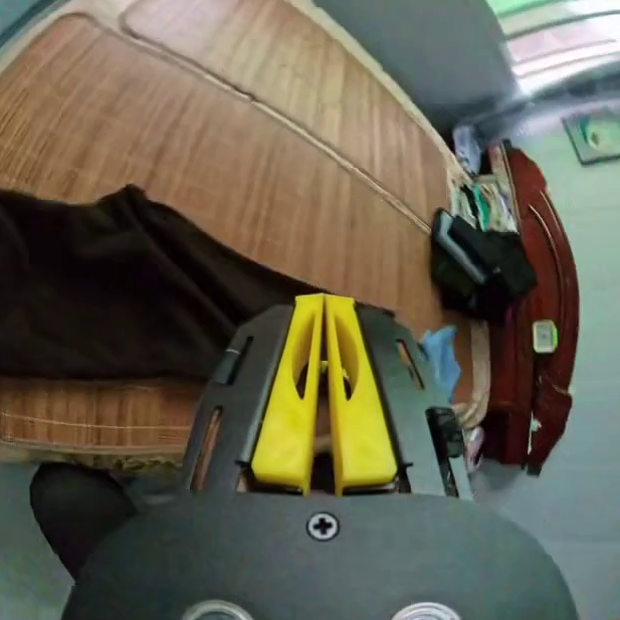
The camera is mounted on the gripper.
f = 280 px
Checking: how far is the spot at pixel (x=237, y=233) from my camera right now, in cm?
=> about 58.8 cm
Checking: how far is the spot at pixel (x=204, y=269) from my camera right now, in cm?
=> about 50.4 cm
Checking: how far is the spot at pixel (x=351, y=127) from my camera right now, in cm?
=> about 91.9 cm
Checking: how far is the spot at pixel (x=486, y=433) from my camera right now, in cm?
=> about 162.0 cm
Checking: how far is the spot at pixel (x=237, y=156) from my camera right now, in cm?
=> about 59.2 cm
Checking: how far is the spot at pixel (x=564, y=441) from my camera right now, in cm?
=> about 137.1 cm
